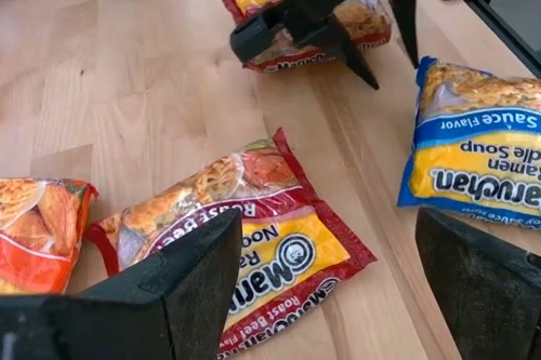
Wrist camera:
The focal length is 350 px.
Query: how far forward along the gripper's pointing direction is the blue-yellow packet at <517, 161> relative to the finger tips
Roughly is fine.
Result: Only counting the approach direction, the blue-yellow packet at <517, 161> is forward of the fingertip plane by 10 cm.
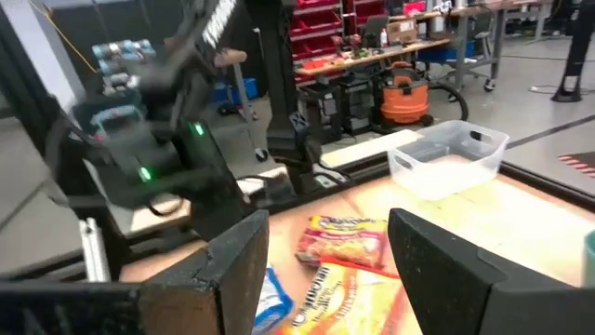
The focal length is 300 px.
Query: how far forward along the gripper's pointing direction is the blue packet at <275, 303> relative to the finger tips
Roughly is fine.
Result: Only counting the approach direction, the blue packet at <275, 303> is forward of the fingertip plane by 19 cm.
